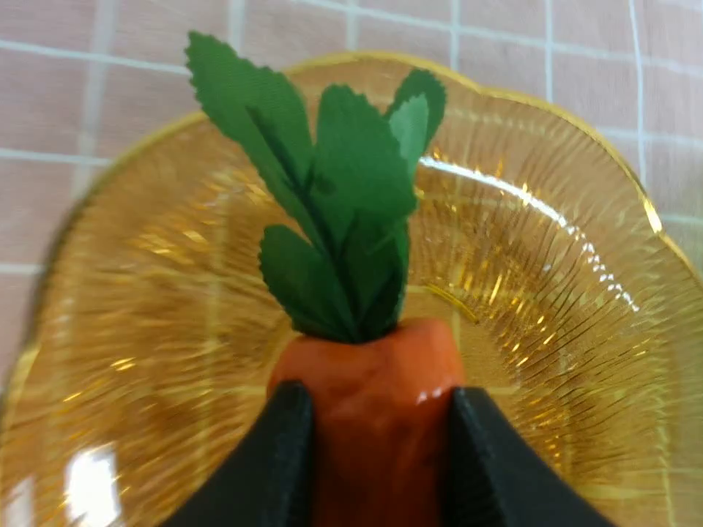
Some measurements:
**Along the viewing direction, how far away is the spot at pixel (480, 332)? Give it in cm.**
28 centimetres

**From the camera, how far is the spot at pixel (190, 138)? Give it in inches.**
9 inches

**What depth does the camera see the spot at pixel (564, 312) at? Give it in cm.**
29 centimetres

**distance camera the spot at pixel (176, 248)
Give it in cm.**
23 centimetres

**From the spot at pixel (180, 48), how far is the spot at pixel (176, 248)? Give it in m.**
0.09 metres

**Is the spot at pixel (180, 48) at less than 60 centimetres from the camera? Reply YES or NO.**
YES

